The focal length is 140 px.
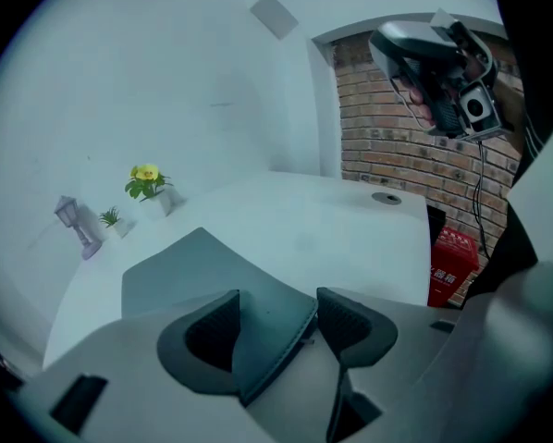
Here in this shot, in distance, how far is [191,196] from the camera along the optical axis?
44.8cm

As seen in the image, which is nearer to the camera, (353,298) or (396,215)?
(353,298)

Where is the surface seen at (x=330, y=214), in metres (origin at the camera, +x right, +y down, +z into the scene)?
(0.094, -0.013, 0.233)

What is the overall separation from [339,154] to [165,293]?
88.9cm

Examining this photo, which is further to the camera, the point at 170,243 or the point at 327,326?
the point at 170,243

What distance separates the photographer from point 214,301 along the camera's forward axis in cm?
7.0

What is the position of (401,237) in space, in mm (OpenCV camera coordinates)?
(175, 21, 156)

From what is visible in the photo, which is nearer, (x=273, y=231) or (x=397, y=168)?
(x=273, y=231)

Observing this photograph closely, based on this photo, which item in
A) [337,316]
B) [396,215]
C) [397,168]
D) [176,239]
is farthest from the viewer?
[397,168]

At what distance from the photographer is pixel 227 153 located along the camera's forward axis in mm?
486

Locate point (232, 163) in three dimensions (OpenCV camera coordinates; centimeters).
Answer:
(-17.1, -22.9, 51.1)

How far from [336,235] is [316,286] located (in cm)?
8.6

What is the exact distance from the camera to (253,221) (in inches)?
9.65

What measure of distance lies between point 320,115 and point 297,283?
27.94 inches

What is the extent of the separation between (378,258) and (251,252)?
155 millimetres

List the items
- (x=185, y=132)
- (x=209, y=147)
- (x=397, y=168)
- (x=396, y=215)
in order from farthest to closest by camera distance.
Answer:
(x=397, y=168), (x=209, y=147), (x=185, y=132), (x=396, y=215)

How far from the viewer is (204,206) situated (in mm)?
348

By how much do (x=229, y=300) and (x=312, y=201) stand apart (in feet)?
0.834

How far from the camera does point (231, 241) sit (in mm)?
202

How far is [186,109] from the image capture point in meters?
0.337

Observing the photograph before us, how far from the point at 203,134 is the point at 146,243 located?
0.390m

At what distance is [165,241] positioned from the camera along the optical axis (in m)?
0.227

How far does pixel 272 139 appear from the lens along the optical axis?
1.933 ft
